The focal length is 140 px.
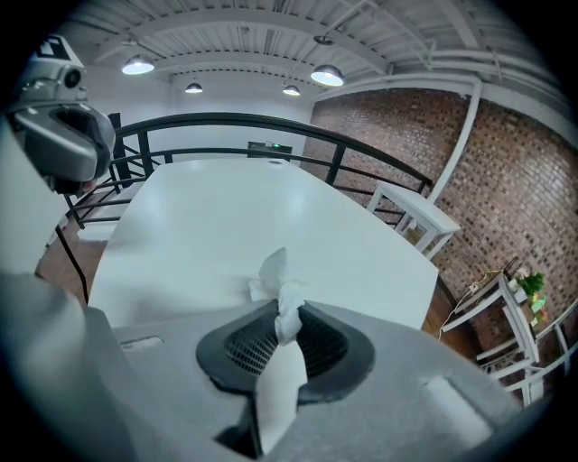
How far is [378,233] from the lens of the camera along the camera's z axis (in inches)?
11.56

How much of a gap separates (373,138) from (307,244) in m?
3.04

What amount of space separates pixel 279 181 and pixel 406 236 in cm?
179.6

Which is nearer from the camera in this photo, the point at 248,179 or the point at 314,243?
the point at 314,243

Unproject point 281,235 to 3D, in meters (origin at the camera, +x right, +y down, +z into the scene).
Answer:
(-0.015, 0.004, 0.225)

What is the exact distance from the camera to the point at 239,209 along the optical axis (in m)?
0.26

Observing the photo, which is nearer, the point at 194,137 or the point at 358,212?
the point at 358,212

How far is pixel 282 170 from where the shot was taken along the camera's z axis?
1.698 feet

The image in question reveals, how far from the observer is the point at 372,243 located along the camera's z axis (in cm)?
25.8

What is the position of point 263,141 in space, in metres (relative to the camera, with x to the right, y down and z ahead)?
(-0.968, -3.252, 4.307)

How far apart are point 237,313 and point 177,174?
0.49 meters

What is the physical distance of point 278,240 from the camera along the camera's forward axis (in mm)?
214

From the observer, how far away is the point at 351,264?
0.664 feet

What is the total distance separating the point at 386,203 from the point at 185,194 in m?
2.64

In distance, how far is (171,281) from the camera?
0.12 metres

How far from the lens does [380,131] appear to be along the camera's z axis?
1898 millimetres
